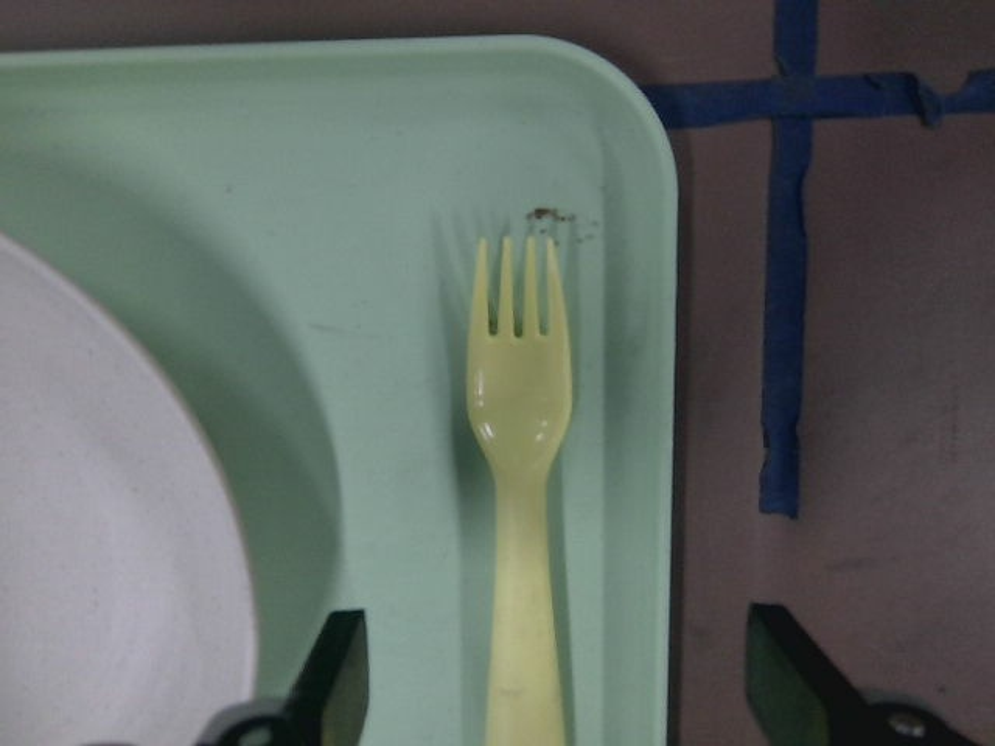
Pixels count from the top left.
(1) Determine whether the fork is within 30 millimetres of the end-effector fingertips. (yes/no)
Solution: no
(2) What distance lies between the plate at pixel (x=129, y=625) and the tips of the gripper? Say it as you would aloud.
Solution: one hundred thirteen millimetres
